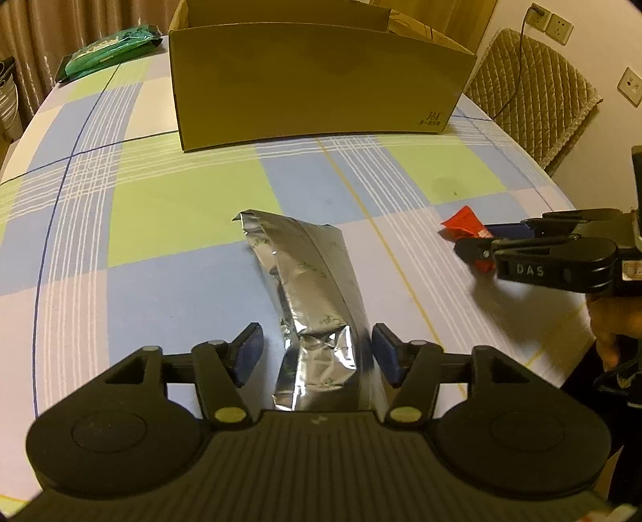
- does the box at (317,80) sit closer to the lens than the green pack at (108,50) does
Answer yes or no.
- yes
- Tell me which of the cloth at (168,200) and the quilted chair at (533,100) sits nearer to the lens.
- the cloth
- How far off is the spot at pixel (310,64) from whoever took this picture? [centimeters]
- about 22.8 centimeters
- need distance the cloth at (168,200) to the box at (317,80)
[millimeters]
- about 170 millimeters
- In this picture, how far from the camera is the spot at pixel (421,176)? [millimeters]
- about 293 millimeters
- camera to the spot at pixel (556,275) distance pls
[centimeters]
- about 14.7 centimeters
